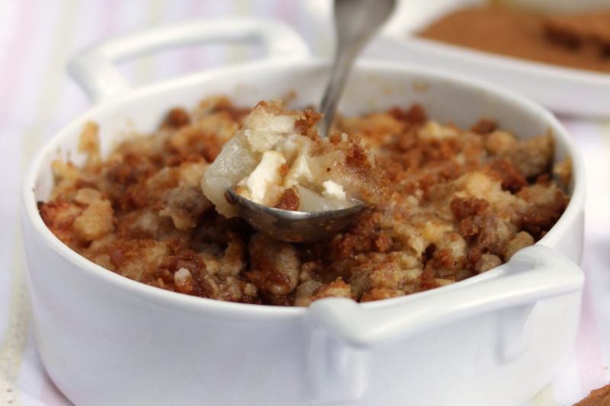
Operator: Which of these is closer to the viewer: the dish handle near (x=426, y=313) or the crumble dessert near (x=358, y=261)?
A. the dish handle
B. the crumble dessert
Robot: A
Operator: From the crumble dessert near (x=358, y=261), how far is the metal spoon bowl near (x=294, y=220)?
A. 0.033 m
B. 0.052 m
C. 0.021 m
D. 0.082 m
Robot: C
Operator: Depth estimate for the metal spoon bowl near (x=294, y=220), please.
A. 0.143 m
B. 0.256 m
C. 0.457 m
Robot: B
